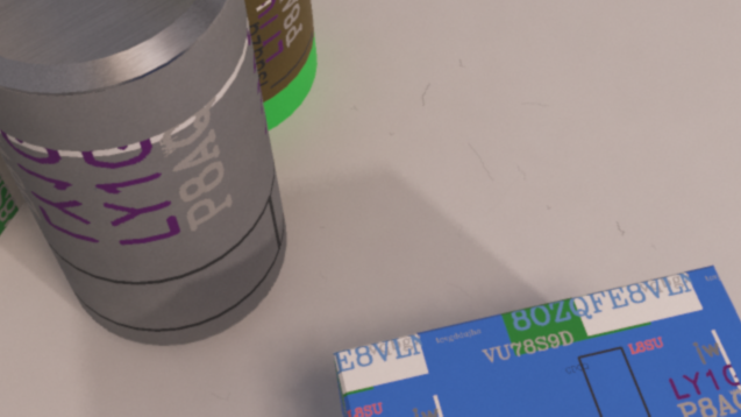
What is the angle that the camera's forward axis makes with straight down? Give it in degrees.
33
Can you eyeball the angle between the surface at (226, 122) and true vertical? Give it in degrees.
0
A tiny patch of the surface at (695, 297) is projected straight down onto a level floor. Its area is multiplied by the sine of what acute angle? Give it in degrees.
90
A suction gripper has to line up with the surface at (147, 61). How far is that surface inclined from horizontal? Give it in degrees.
45
